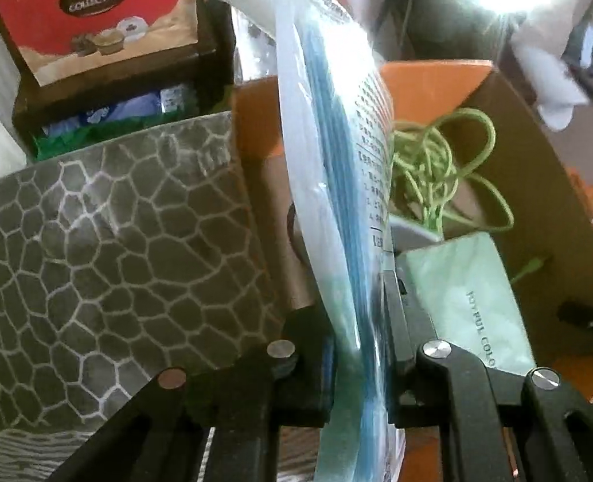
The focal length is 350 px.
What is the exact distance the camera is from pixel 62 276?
0.247m

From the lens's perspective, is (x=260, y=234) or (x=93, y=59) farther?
(x=93, y=59)

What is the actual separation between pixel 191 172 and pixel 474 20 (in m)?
0.489

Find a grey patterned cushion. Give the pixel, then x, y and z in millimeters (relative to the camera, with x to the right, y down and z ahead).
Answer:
(102, 252), at (-158, 14, 257)

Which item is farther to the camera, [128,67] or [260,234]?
[128,67]

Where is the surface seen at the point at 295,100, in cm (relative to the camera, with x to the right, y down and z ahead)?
(-0.1, -3.6, 8.6)

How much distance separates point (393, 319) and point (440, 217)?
224 millimetres

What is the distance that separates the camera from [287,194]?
0.948 feet

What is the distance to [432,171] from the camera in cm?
27.7

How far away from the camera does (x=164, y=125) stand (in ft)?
0.962

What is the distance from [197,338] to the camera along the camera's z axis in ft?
0.822

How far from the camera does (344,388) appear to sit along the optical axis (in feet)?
0.300

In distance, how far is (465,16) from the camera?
0.443 meters

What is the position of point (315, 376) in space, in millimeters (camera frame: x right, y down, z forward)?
(3, 32, 81)

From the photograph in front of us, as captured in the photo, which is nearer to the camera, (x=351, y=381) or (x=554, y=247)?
(x=351, y=381)

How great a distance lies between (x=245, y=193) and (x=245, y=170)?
0.021 metres

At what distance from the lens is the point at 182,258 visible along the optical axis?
266 mm

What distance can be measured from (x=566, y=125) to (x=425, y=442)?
0.782 m
